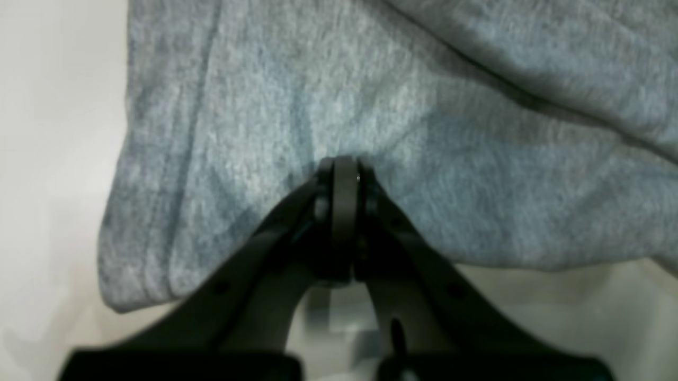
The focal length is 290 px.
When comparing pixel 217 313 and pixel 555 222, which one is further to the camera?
pixel 555 222

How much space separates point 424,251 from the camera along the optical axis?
0.243 feet

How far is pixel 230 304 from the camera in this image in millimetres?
59

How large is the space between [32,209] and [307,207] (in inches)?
4.40

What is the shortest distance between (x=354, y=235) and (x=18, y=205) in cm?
13.1

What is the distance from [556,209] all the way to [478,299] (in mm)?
98

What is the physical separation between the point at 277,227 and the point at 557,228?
0.125 m

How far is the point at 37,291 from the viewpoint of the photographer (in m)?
0.117

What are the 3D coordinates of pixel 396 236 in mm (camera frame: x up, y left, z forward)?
(-12, -14, 79)

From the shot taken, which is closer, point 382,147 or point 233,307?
point 233,307

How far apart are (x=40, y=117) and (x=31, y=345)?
9.7 cm

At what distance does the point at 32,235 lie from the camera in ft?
0.369

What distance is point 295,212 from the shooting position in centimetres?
8.9

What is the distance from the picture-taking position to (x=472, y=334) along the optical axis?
5.2 cm

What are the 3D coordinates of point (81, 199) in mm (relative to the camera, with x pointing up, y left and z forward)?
(-2, 104, 113)

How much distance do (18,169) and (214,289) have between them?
0.109 metres

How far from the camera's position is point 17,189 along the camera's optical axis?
10.8cm

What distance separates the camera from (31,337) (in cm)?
11.9

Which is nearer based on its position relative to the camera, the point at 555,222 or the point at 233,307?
the point at 233,307

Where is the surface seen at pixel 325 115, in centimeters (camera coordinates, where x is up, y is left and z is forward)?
(3.4, 0.8, 12.5)

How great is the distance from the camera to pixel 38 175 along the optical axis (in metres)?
0.109
